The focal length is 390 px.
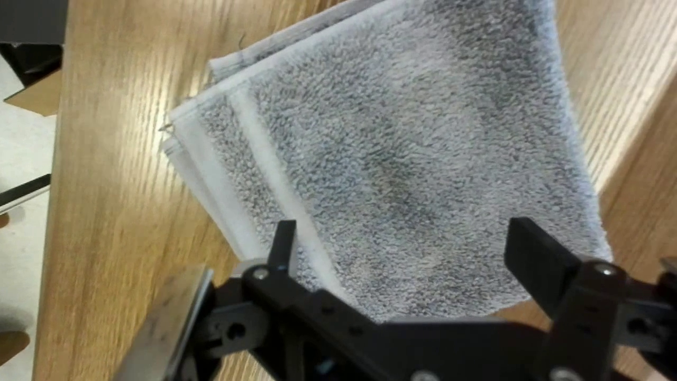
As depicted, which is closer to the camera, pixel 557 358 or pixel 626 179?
pixel 557 358

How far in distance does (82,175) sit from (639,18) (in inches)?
11.33

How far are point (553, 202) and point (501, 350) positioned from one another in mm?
153

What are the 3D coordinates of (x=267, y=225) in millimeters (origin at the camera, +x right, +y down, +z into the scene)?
(-38, 18, 208)

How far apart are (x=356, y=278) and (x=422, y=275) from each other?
38 millimetres

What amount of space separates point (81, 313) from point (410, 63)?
229mm

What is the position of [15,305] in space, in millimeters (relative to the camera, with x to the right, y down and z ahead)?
(-856, 300, 1028)

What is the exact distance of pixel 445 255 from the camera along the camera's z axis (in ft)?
0.714

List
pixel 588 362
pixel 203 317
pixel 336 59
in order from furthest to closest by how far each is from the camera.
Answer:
pixel 336 59 > pixel 203 317 > pixel 588 362

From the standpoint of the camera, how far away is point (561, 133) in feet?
0.652

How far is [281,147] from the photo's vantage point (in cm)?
19.5

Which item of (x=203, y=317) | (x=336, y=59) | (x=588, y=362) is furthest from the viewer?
(x=336, y=59)

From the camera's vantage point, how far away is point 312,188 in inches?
7.99

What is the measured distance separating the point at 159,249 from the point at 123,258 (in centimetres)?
2.1

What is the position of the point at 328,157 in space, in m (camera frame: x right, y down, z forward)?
(-0.006, -0.017, 0.198)

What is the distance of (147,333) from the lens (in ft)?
0.292

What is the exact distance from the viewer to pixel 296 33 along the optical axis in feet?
0.594

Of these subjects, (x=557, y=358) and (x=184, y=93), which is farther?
(x=184, y=93)

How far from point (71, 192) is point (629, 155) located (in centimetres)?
29.8

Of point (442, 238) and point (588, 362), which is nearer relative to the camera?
point (588, 362)

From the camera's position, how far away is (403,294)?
224mm

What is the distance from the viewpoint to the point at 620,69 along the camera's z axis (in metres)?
0.196

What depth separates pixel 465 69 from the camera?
0.189 metres
